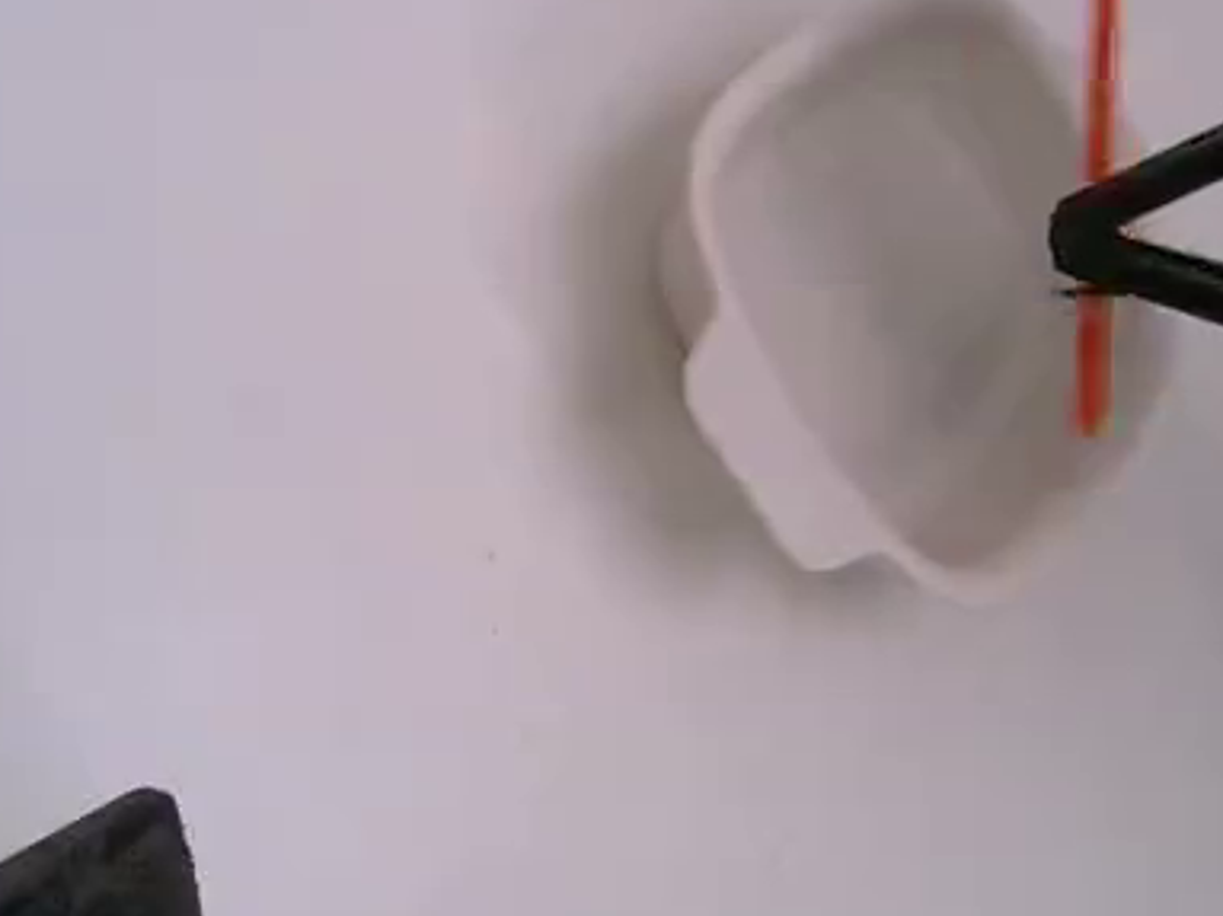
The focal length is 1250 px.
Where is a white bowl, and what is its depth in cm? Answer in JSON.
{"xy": [873, 307], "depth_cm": 36.4}
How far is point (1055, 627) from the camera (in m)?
0.383
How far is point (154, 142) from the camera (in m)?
0.235
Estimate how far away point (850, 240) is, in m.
0.366
